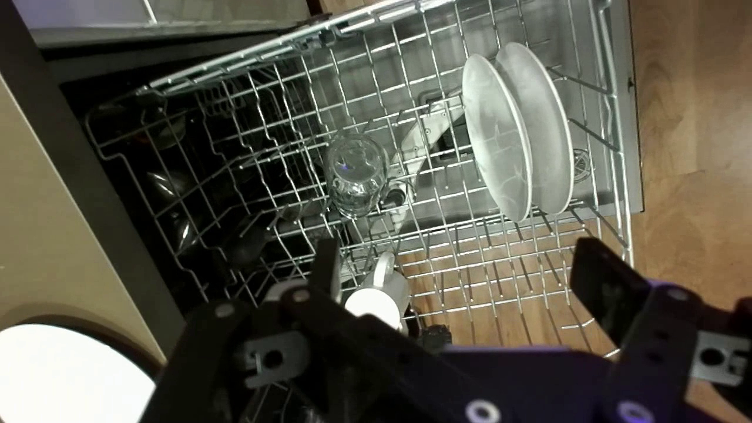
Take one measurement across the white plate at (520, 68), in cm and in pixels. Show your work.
True size ≈ 17.8 cm
Edges: (518, 43), (562, 211)
Size in pixels = √((562 − 518)² + (211 − 43)²) = 174 px
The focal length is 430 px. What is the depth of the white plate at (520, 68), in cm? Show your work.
Depth = focal length × true size / size in pixels = 430 × 17.8 / 174 = 44.0 cm
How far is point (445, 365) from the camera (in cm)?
8.1
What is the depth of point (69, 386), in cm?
40.5
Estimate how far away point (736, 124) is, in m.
1.064
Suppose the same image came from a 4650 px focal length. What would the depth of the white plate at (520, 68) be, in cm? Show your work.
Depth = focal length × true size / size in pixels = 4650 × 17.8 / 174 = 475.7 cm
